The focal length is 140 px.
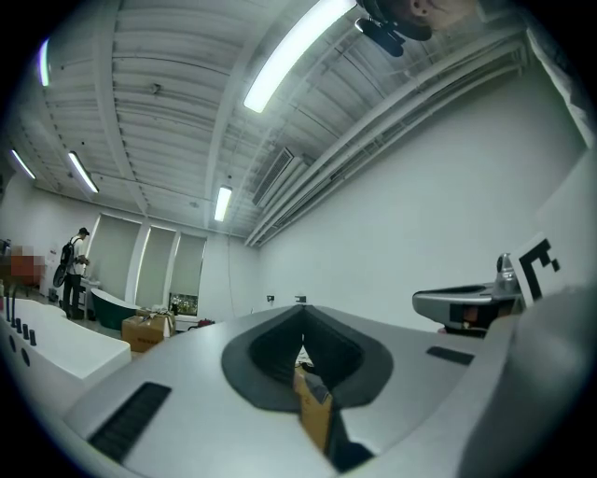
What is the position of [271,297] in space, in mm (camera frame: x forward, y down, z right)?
(2751, 1235, -588)

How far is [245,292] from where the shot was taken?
3375mm

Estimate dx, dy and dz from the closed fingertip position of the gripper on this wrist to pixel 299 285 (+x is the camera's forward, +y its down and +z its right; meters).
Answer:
(2.000, 0.682, -0.016)

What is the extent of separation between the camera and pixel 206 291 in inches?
114.38

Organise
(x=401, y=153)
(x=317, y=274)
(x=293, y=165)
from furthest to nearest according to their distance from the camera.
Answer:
(x=317, y=274) → (x=293, y=165) → (x=401, y=153)

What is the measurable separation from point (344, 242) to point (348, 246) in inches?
2.88

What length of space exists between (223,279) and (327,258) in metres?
2.826

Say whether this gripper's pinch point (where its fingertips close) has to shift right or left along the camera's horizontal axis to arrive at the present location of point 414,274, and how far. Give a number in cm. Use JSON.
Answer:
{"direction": "right", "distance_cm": 89.9}

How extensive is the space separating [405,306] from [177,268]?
428.9cm

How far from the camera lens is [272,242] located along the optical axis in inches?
129.16

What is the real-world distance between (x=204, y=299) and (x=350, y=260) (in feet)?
10.969

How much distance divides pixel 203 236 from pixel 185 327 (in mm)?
2280

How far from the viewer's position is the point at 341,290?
1.476 m

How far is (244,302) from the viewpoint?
3269 mm

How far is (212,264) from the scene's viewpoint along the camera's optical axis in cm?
320.9

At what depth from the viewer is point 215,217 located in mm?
2505

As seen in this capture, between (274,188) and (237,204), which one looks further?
(237,204)

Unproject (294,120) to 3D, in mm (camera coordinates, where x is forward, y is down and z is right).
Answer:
(1318, -1310, -69)

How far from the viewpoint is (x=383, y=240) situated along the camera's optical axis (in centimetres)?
120.8

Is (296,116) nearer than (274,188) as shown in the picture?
Yes

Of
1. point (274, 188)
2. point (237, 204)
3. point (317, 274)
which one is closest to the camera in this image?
point (317, 274)

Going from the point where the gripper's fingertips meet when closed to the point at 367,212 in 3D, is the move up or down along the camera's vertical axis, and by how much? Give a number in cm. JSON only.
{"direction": "up", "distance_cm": 32.3}

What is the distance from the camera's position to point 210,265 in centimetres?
317.8

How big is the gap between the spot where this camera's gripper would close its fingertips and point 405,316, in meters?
1.289

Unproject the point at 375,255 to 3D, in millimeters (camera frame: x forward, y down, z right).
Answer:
(1251, 170, 717)

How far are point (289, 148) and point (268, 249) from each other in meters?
2.437

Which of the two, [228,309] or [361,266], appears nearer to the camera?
[361,266]
